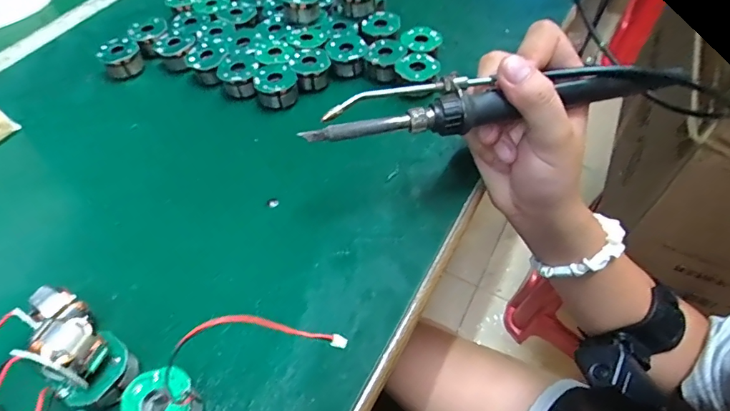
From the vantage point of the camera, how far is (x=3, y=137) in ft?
1.066

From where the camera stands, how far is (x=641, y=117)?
502mm

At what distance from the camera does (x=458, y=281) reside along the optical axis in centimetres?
110.3

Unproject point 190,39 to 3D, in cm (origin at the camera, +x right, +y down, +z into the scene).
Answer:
(-14.5, -13.7, 36.0)

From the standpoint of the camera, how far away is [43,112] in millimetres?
347

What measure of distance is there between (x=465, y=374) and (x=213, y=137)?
13.39 inches

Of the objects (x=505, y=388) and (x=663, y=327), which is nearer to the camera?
(x=663, y=327)

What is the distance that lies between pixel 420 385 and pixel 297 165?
0.310 metres

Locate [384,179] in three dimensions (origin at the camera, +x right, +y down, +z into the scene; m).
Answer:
(0.013, -0.017, 0.286)

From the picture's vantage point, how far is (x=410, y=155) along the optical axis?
30.1cm

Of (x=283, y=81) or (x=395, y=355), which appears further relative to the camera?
(x=283, y=81)

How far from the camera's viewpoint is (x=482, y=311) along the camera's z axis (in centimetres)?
110.8

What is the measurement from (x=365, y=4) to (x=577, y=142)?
0.220 meters

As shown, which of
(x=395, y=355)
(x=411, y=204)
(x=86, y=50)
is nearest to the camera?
(x=395, y=355)

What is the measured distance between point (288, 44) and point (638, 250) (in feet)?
1.363

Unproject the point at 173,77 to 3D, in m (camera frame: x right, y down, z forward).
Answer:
(-0.159, -0.106, 0.360)

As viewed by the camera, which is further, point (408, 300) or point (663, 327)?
point (663, 327)

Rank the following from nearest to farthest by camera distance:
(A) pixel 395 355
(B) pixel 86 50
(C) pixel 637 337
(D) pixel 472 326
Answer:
(A) pixel 395 355 < (C) pixel 637 337 < (B) pixel 86 50 < (D) pixel 472 326

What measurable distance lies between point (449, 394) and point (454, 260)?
644 millimetres

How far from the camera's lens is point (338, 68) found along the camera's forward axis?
1.135ft

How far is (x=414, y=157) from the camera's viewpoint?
30.0 centimetres

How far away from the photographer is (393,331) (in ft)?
0.737

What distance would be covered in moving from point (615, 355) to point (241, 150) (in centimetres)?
29.3
